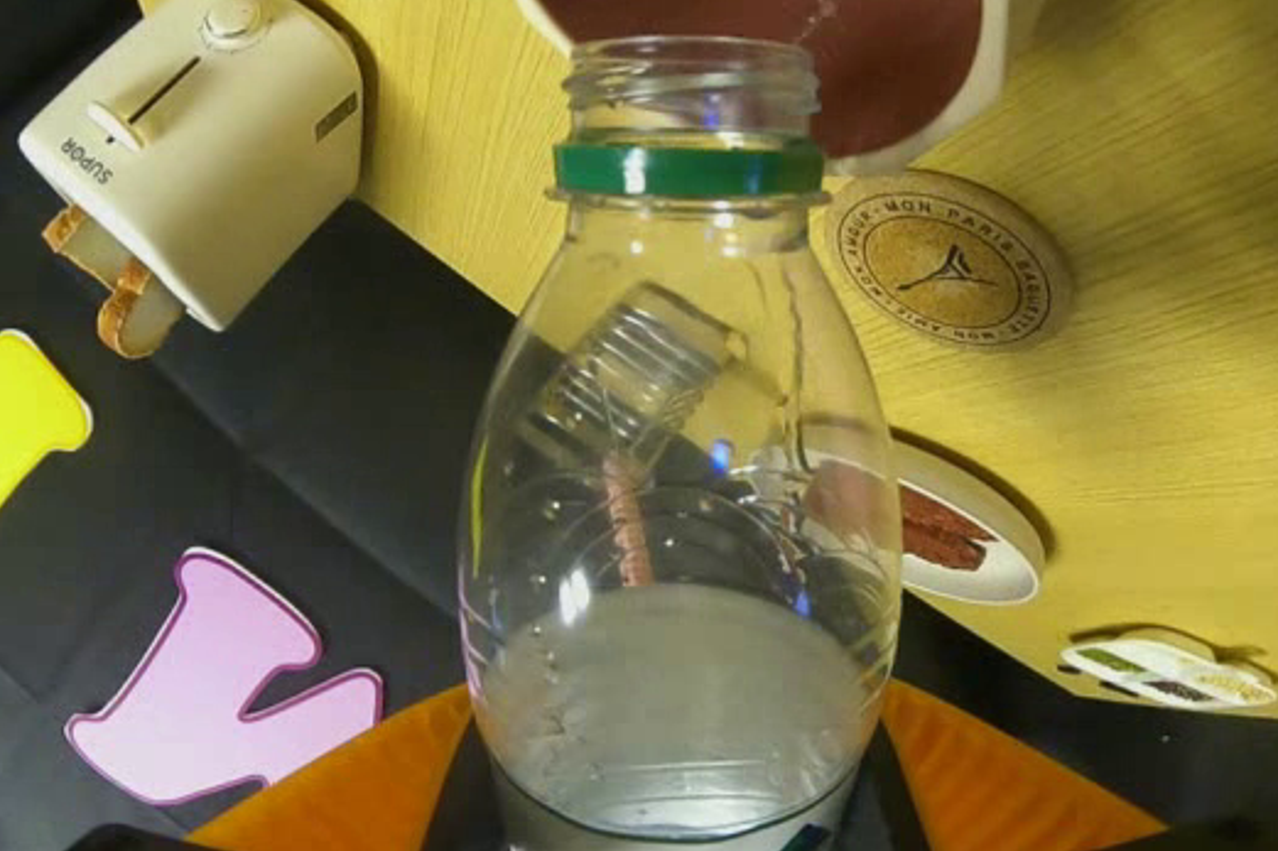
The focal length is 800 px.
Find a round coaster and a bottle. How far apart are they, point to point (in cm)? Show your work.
Round coaster: at (952, 261), depth ≈ 28.9 cm
Bottle: at (680, 535), depth ≈ 8.8 cm
Difference across the image ≈ 12.0 cm
Depth difference = 28.9 - 8.8 = 20.1 cm
Straight-line distance = √(difference across the image² + depth difference²) = √(12.0² + 20.1²) = 23.4 cm
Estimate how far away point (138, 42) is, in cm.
32.0
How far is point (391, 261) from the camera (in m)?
0.679
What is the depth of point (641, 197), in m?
0.085
